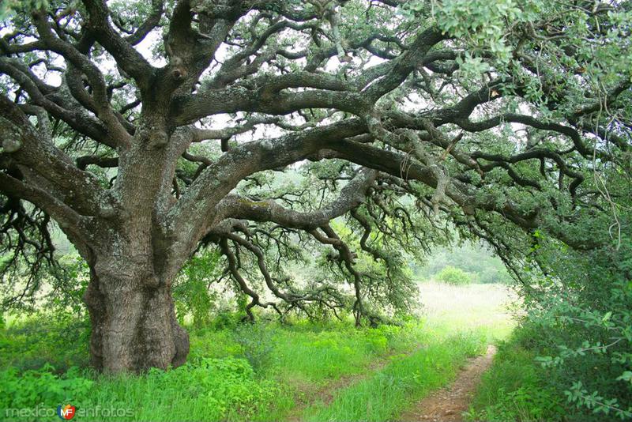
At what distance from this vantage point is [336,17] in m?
5.39

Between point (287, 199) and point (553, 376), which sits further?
point (287, 199)

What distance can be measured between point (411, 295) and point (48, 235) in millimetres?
9287

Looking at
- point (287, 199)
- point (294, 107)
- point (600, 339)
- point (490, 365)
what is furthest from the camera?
point (287, 199)

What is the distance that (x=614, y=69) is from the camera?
3.50 m

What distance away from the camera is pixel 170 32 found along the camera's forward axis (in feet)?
19.1

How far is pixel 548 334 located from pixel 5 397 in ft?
19.5

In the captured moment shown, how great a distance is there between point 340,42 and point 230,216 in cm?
349

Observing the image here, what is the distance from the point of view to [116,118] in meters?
5.96

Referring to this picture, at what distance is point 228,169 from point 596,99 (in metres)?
5.13

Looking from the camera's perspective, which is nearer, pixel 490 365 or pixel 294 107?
pixel 294 107

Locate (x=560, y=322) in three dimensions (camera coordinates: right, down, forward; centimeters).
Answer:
(296, 135, 498)

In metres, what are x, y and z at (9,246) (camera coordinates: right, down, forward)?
(-6.80, 0.78, 9.10)

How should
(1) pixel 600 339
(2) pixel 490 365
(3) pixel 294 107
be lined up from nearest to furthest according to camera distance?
(1) pixel 600 339 → (3) pixel 294 107 → (2) pixel 490 365

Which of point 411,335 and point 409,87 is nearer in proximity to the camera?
point 409,87

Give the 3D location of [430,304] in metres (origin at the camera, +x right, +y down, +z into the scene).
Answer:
(5.51, 4.48, 19.69)

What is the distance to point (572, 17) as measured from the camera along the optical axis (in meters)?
4.23

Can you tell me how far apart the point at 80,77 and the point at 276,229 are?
685 centimetres

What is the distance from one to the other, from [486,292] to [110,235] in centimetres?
2599

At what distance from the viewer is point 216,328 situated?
10.8 m

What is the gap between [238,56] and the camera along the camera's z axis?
8016mm

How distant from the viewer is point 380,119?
588 centimetres

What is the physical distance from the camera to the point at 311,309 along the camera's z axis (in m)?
12.4
